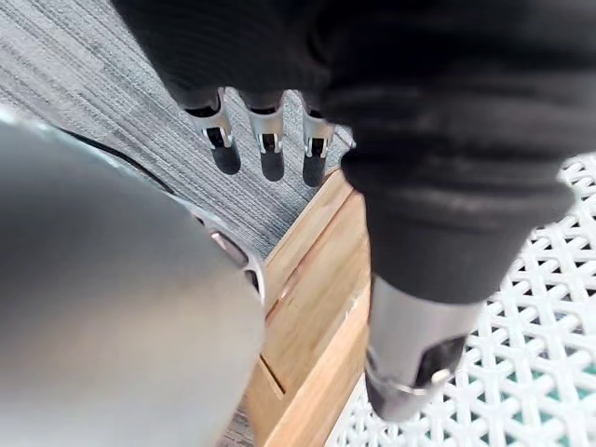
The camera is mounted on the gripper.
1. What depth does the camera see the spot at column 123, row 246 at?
8.3 centimetres
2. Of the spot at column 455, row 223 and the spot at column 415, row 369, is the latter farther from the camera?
yep
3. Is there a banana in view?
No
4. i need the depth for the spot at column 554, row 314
13.5 centimetres
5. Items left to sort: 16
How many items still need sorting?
16 items
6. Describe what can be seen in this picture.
A robot hand with black and silver fingers hangs over a light wooden object, with a white woven surface on the right, a blurry silvery-grey object on the left and grey textured fabric or carpet behind.
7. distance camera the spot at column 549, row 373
12.2 centimetres
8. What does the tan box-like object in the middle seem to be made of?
Wood
